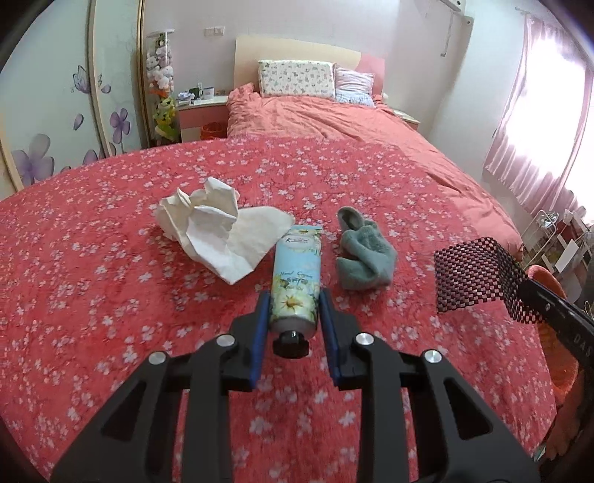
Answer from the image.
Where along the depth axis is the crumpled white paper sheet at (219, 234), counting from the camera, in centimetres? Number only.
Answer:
13.4
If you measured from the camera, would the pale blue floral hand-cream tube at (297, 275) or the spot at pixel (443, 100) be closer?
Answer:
pale blue floral hand-cream tube at (297, 275)
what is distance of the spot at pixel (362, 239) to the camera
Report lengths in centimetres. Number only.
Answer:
17.9
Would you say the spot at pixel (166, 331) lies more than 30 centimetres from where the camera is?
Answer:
No.
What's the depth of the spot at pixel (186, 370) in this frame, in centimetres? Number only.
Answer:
6.2
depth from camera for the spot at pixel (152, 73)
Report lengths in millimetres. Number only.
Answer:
1191
